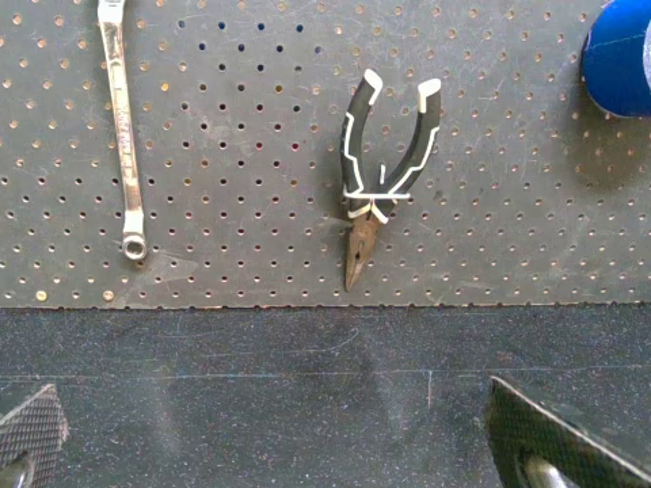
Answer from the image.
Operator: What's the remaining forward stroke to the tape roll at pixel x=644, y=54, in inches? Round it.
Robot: 9 in
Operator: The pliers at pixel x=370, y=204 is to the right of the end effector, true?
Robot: yes
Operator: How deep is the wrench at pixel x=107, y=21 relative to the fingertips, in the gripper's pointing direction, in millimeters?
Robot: 214 mm
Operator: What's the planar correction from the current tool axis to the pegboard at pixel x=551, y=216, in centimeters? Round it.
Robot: 21 cm to the right, 6 cm down
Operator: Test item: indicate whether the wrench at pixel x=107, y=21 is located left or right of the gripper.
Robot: left
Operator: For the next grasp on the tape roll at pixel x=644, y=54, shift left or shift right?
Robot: right
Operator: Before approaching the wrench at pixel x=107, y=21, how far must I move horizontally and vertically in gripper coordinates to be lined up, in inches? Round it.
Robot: 4 in to the left, 3 in up
